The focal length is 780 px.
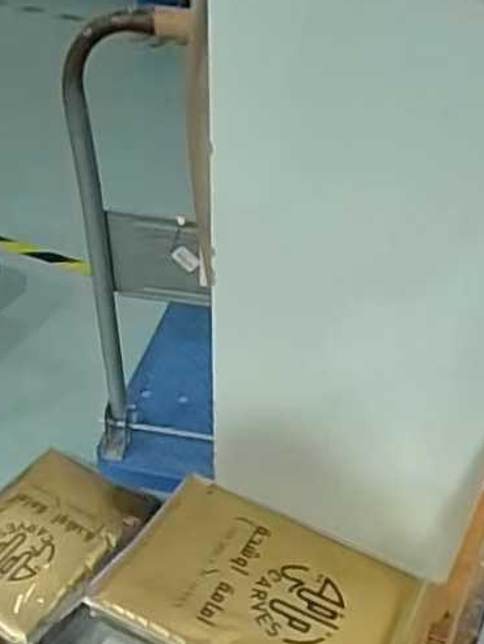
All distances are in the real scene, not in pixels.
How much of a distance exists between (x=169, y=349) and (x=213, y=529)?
42.2 centimetres

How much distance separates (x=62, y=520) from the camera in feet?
4.132

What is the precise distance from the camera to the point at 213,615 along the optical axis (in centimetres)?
84.3

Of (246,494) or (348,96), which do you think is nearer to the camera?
(348,96)

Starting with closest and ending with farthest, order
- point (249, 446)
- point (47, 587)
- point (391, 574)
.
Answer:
point (391, 574)
point (249, 446)
point (47, 587)

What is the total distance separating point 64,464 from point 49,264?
0.766 metres

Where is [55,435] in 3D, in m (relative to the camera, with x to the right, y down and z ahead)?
(-0.397, 0.245, 1.665)

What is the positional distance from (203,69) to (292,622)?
59.8 centimetres

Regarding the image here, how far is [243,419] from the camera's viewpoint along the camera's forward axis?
1.041 m

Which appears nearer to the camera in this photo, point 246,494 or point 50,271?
point 246,494

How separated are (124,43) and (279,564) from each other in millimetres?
646

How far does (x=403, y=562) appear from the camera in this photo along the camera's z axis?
94.5 centimetres

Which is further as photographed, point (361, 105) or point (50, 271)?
point (50, 271)

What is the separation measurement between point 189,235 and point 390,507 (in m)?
0.444

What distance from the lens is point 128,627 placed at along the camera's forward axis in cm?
83.0

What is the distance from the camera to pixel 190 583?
0.873 metres

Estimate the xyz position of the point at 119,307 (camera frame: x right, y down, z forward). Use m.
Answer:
(-0.179, -0.017, 1.173)

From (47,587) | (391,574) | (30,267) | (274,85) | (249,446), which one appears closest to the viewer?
(274,85)

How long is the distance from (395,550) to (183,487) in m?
0.287

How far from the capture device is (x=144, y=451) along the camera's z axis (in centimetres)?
126.0

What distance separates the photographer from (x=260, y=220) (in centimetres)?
100.5

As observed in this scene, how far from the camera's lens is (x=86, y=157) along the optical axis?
39.97 inches

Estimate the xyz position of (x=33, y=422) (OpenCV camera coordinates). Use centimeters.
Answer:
(-44.7, 21.9, 168.2)
